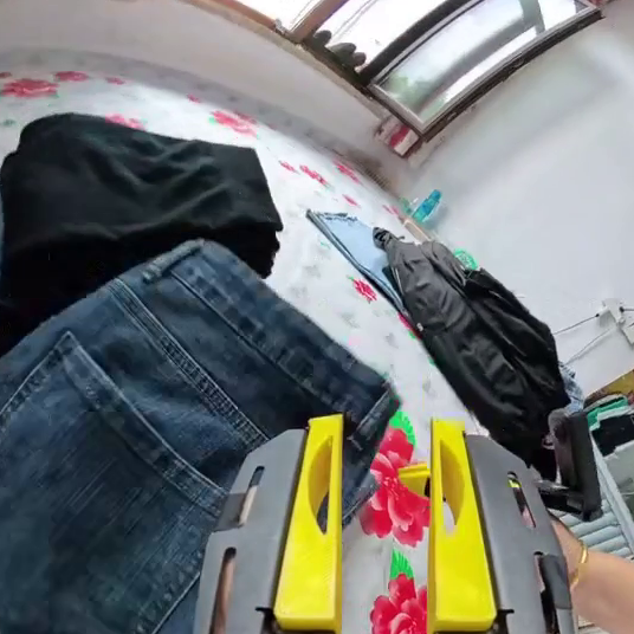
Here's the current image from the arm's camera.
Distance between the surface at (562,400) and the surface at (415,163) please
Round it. I'd say 6 feet.
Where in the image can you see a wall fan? I can't spot any wall fan.
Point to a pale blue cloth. (347,240)
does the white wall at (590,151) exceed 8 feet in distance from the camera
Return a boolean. false
